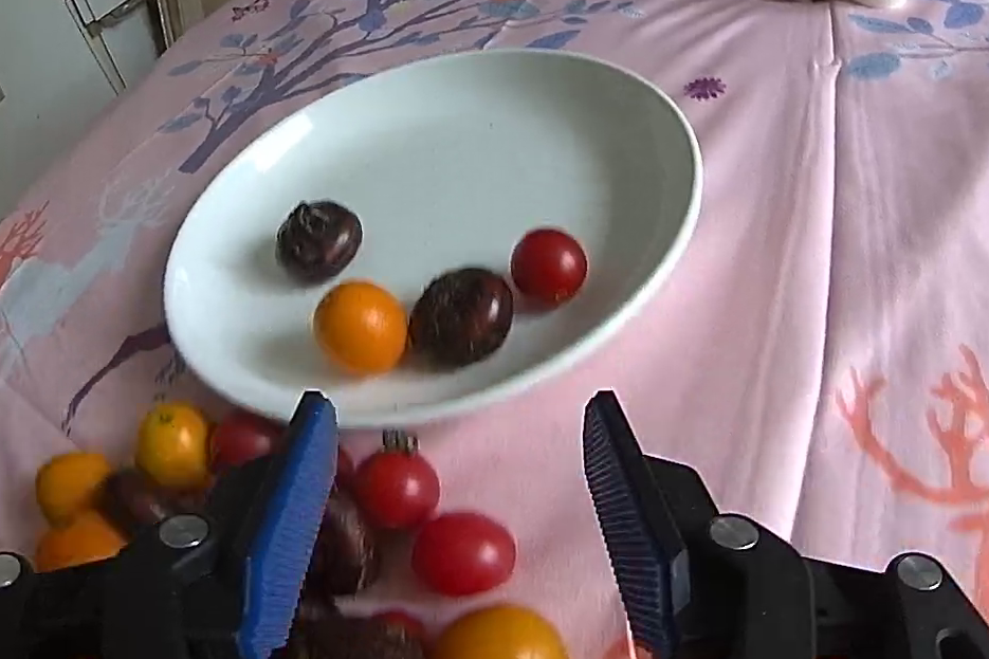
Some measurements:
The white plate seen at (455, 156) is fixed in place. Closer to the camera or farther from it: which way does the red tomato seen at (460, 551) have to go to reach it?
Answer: Farther.
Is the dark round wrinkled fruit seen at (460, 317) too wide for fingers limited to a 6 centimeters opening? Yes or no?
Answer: No.
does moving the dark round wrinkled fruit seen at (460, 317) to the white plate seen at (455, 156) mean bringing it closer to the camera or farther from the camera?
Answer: Farther.
